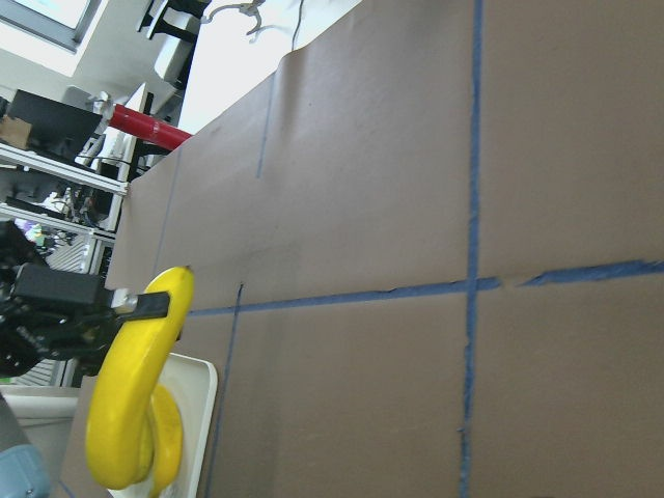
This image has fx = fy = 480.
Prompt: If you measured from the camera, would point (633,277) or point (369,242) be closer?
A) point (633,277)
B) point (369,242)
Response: A

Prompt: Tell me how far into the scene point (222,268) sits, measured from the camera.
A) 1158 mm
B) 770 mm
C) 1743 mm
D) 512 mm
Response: B

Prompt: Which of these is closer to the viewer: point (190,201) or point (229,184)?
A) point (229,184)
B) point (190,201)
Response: A

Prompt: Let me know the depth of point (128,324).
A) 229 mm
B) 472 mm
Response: B

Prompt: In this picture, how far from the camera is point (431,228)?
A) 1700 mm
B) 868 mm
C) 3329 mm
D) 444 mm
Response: D

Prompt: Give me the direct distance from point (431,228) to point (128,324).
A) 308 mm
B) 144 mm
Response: A

